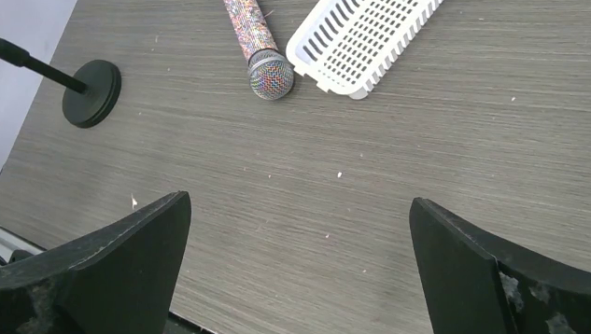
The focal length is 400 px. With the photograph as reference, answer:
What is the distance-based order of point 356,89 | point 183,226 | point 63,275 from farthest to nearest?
point 356,89
point 183,226
point 63,275

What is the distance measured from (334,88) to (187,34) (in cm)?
28.0

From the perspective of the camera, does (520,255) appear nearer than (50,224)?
Yes

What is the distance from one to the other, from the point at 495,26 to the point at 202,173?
35.0cm

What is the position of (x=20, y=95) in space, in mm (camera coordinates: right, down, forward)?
(-496, -129, 729)

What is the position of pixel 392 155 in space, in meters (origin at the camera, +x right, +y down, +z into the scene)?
(0.094, -0.011, 0.387)

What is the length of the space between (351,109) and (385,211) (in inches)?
4.45

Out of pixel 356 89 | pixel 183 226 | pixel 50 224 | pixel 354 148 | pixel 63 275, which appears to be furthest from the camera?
pixel 50 224

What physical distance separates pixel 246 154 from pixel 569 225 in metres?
0.316

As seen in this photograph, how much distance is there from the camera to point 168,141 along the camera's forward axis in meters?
0.520

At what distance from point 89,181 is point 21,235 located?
0.146 meters

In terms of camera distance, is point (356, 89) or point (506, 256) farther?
point (356, 89)

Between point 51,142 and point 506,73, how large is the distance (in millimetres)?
633

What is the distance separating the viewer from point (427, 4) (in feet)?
1.236

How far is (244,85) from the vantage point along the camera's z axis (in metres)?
0.491

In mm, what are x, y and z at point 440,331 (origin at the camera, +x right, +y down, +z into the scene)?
(42, 48, 117)

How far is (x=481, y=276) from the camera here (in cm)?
9.0

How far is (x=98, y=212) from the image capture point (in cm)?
54.1

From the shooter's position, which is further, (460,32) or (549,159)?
(460,32)

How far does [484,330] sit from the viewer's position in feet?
0.291

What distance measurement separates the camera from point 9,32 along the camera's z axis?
2.278 feet

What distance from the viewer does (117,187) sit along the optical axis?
537mm

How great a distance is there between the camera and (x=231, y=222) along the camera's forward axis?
0.445m
